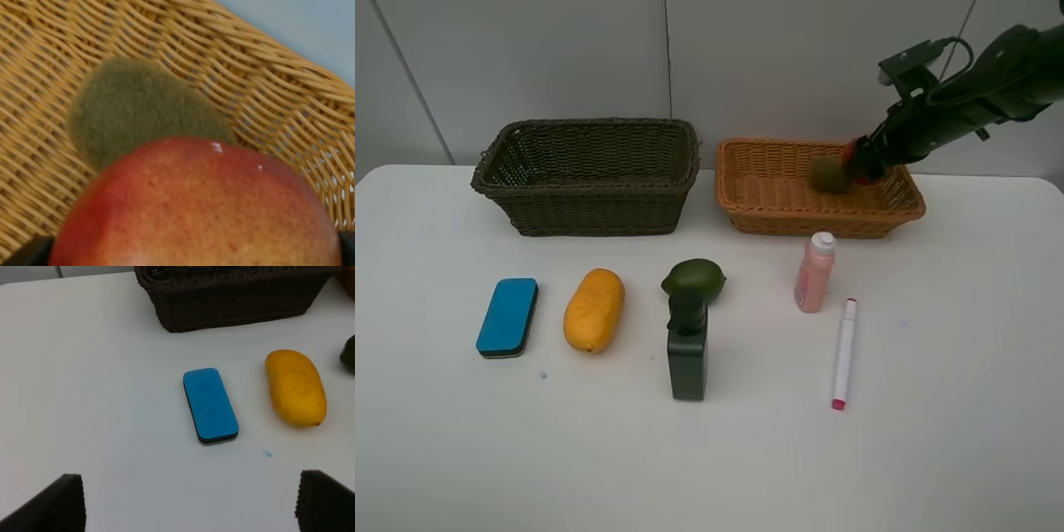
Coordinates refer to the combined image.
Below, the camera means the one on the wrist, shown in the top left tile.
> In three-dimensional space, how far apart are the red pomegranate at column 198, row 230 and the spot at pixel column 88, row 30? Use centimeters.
15.8 cm.
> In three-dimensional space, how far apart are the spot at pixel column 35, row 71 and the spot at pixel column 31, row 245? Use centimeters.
13.5 cm.
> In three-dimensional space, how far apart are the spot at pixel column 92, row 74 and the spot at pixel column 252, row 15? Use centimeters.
8.0 cm.
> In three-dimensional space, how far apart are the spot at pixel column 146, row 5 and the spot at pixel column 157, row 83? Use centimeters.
3.9 cm.
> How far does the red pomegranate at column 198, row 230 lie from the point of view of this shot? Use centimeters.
8.8 cm.
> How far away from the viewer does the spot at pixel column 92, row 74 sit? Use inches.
7.2 in.
